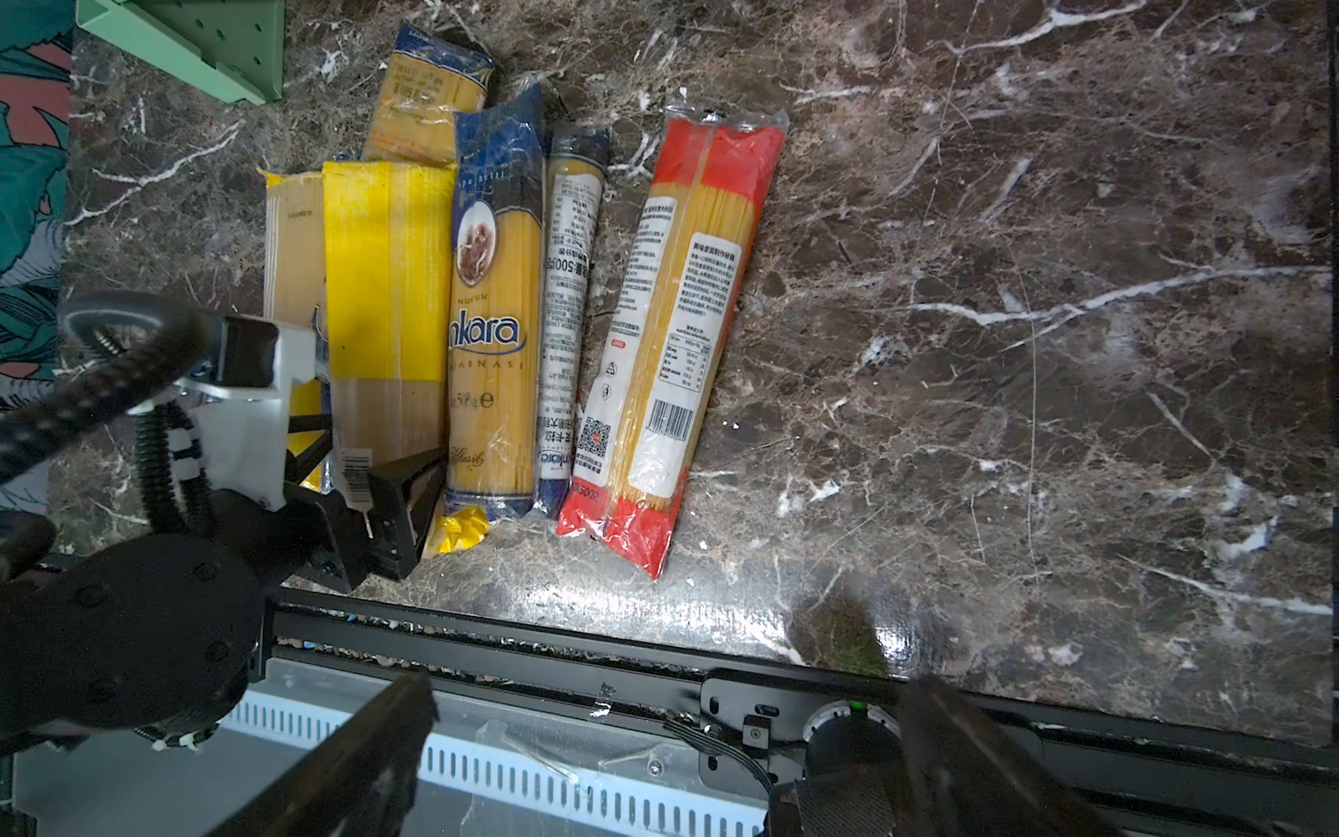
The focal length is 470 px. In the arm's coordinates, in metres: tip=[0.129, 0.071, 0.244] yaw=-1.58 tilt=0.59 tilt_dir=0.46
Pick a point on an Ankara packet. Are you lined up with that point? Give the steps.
Ankara packet: at (496, 325)
Where the gripper would land: (758, 530)
Error right in the image ≈ -0.167 m
Error up in the image ≈ 0.130 m
Image right, in the arm's axes = (cos(yaw), sin(yaw)) = (cos(-1.58), sin(-1.58)) = (-0.009, -1.000)
Image up, in the arm's axes = (-sin(yaw), cos(yaw)) = (1.000, -0.009)
Move = error right × image right + error up × image up = -0.167 × (-0.009, -1.000) + 0.130 × (1.000, -0.009) = (0.132, 0.166) m
New position = tip + move = (0.129, 0.071) + (0.132, 0.166) = (0.261, 0.237) m
Distance to move = √(0.132² + 0.166²) = 0.212 m
Lined up (within 0.02 m)? 0.212 ≥ 0.02, so no
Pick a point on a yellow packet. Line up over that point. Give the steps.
Yellow packet: at (388, 267)
Where the gripper would land: (758, 530)
Error right in the image ≈ -0.247 m
Error up in the image ≈ 0.171 m
Image right, in the arm's axes = (cos(yaw), sin(yaw)) = (cos(-1.58), sin(-1.58)) = (-0.009, -1.000)
Image up, in the arm's axes = (-sin(yaw), cos(yaw)) = (1.000, -0.009)
Move = error right × image right + error up × image up = -0.247 × (-0.009, -1.000) + 0.171 × (1.000, -0.009) = (0.173, 0.245) m
New position = tip + move = (0.129, 0.071) + (0.173, 0.245) = (0.302, 0.316) m
Distance to move = √(0.173² + 0.245²) = 0.300 m
Lined up already (within 0.02 m)? 0.300 ≥ 0.02, so no
